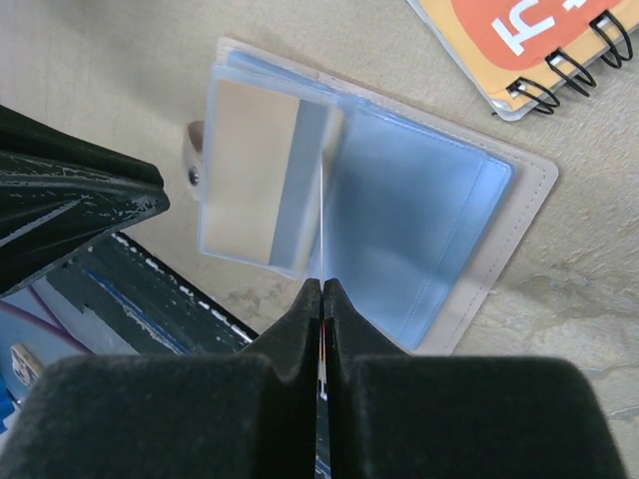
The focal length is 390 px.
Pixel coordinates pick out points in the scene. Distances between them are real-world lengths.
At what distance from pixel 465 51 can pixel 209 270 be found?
20.3cm

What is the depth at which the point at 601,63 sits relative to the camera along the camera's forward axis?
0.383ft

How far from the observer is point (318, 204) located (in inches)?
7.26

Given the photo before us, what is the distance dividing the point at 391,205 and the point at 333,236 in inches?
1.36

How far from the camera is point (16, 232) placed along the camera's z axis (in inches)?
5.58

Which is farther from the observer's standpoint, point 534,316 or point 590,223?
point 534,316

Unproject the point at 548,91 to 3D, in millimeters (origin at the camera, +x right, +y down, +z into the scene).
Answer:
(67, -46, 116)

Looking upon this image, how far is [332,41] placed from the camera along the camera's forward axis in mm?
160

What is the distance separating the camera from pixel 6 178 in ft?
0.412

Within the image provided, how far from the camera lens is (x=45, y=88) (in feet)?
0.959

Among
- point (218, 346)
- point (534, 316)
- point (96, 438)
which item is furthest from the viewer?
point (218, 346)

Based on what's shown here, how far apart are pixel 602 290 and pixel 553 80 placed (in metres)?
0.077

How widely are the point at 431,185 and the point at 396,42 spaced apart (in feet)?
0.182

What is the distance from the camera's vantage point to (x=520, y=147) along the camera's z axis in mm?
137

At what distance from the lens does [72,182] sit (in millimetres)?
142

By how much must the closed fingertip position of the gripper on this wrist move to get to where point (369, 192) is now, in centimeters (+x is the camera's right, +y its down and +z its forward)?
(2.0, -3.9, 2.0)

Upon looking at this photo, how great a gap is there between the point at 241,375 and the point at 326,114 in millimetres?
146

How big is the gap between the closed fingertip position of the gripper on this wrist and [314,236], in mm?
49

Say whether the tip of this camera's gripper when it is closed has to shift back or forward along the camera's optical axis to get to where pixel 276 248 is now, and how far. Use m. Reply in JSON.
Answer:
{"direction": "forward", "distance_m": 0.052}

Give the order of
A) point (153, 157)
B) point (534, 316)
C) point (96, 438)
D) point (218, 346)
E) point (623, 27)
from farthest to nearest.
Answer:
point (218, 346), point (153, 157), point (534, 316), point (623, 27), point (96, 438)

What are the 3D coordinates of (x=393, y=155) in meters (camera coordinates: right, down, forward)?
(0.028, -0.036, 0.160)

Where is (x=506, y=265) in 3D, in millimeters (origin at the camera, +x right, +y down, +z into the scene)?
(72, 8, 155)

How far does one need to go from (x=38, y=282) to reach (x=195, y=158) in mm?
354

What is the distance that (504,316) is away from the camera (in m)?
0.163

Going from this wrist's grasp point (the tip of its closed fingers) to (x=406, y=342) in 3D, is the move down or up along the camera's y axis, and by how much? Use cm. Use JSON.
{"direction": "down", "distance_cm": 3.2}

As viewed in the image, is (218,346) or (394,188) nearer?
(394,188)

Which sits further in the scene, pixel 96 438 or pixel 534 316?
pixel 534 316
